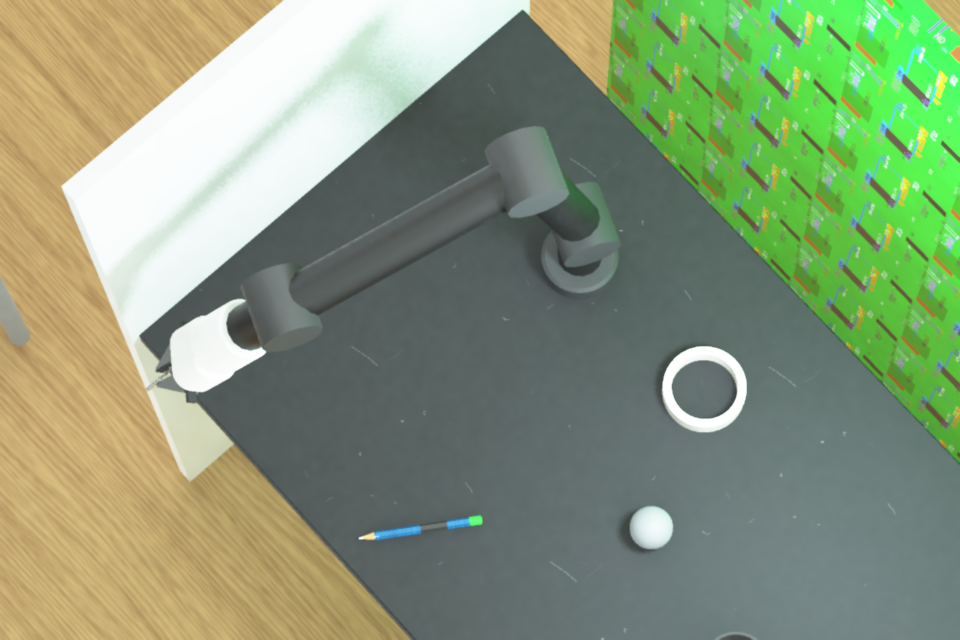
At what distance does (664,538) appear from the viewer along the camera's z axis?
3874mm

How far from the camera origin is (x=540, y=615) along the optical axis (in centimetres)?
388.9

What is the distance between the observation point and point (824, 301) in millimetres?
4610

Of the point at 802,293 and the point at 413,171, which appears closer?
the point at 413,171

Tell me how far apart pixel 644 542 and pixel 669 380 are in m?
0.191

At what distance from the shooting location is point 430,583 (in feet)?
12.797

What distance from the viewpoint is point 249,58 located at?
3.518m

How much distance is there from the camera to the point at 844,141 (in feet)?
13.304

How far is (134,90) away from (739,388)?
1.239 m

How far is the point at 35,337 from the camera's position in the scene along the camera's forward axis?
186.17 inches

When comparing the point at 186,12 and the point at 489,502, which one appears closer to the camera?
the point at 489,502

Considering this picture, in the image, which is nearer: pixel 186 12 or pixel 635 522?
pixel 635 522

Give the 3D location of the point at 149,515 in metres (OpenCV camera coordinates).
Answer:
(-0.440, 0.260, 4.661)

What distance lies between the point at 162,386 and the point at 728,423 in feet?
2.093

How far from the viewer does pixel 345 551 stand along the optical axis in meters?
3.911

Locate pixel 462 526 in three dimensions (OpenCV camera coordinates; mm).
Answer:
(-20, 231, 3912)

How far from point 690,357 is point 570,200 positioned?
33.6 centimetres
